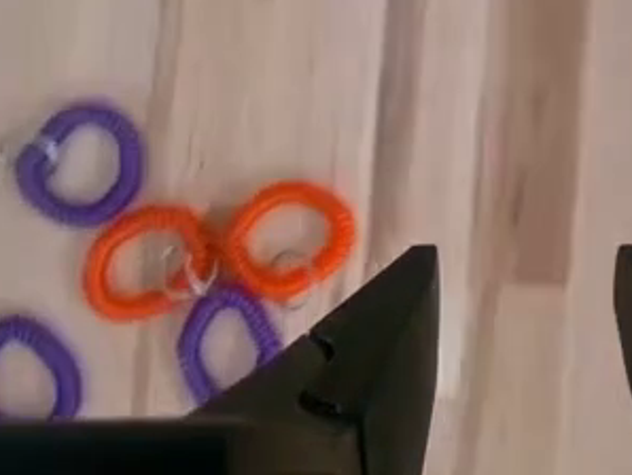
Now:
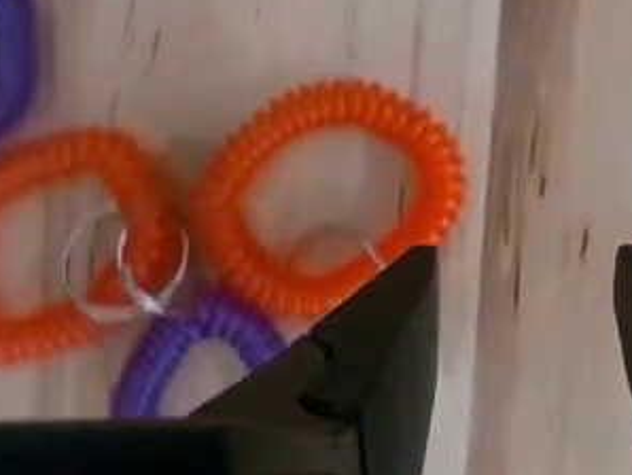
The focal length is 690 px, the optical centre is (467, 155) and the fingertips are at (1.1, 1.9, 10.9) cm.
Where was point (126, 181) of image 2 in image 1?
[187, 230]
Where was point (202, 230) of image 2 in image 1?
[225, 253]
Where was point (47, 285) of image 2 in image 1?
[146, 281]
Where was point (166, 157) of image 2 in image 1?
[207, 219]
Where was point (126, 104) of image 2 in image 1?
[187, 193]
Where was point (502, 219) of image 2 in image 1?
[374, 250]
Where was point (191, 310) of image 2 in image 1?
[219, 294]
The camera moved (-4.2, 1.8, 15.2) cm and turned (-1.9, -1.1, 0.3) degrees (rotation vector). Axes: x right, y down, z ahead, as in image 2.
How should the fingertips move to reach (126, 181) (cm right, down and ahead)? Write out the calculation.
Match in image 1: (187, 230)
Lens distortion: small
Corrected for the turn = (187, 230) rotated by (1.9, 1.1, -0.3) degrees = (203, 208)
Parallax in x = 203 − 126 = 77 px
Pixels from centre = 203 − 467 = -264 px
Depth = (focal length × move right − pixels from centre × move ahead) / parallax = (690 × (-4.2) − (-264) × 15.2) / 77 = (-2898 − (-4012.8)) / 77 = 1114.8 / 77 = 14.5 cm
Right of the camera = (x − centre x) × depth / focal length = (126 − 467) × 14.5 / 690 = -7.2 cm
Down from the camera = (y − centre y) × depth / focal length = (181 − 155) × 14.5 / 690 = 0.5 cm
Offset = (right, down, depth) − fingertips = (-7.2, 0.5, 14.5) − (1.1, 1.9, 10.9) = (-8.3, -1.4, 3.6) cm
Would the fingertips close on that exact spot? no
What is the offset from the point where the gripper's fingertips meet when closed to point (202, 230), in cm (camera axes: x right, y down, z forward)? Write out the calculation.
Match in image 1: (225, 253)
Lens distortion: small
Corrected for the turn = (225, 253) rotated by (1.9, 1.1, -0.3) degrees = (241, 230)
Parallax in x = 241 − 202 = 39 px
Pixels from centre = 241 − 467 = -226 px
Depth = (focal length × move right − pixels from centre × move ahead) / parallax = (690 × (-4.2) − (-226) × 15.2) / 39 = (-2898 − (-3435.2)) / 39 = 537.2 / 39 = 13.8 cm
Right of the camera = (x − centre x) × depth / focal length = (202 − 467) × 13.8 / 690 = -5.3 cm
Down from the camera = (y − centre y) × depth / focal length = (230 − 155) × 13.8 / 690 = 1.5 cm
Offset = (right, down, depth) − fingertips = (-5.3, 1.5, 13.8) − (1.1, 1.9, 10.9) = (-6.4, -0.4, 2.9) cm
Would the fingertips close on that exact spot? no
